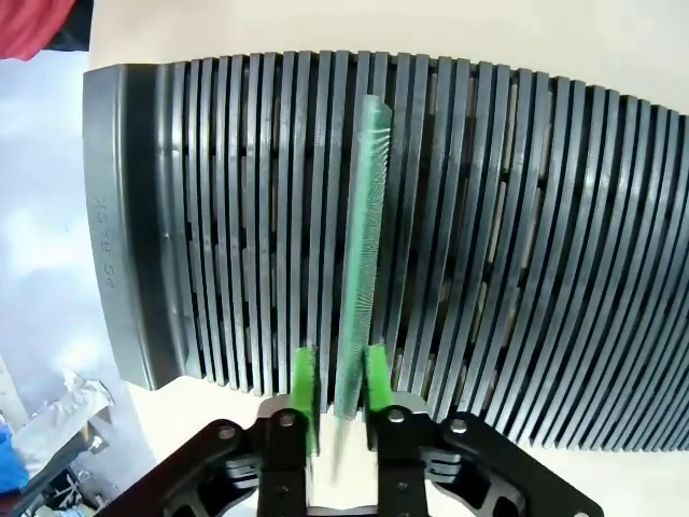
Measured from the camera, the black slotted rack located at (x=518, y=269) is 146 mm away.
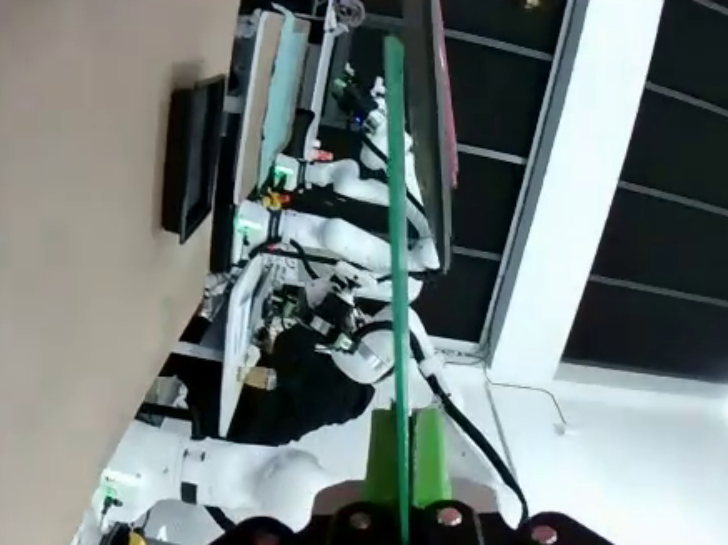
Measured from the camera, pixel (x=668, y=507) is 3947 mm away.
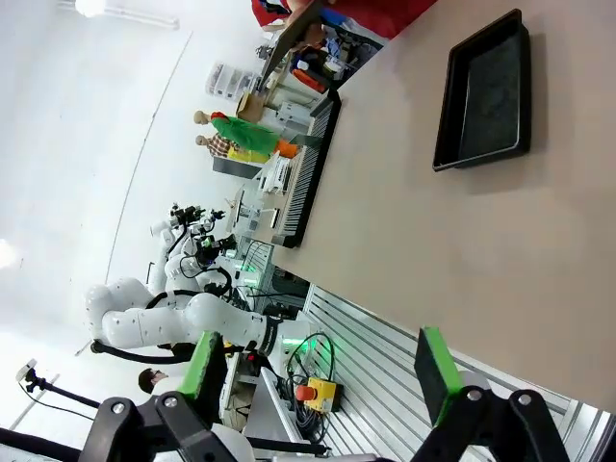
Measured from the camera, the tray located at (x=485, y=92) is 348 mm away.
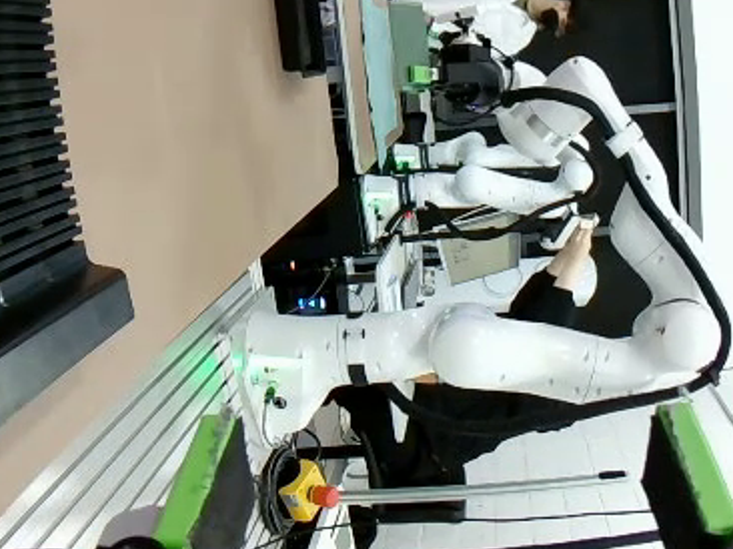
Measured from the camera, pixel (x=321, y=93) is 1139 mm away.
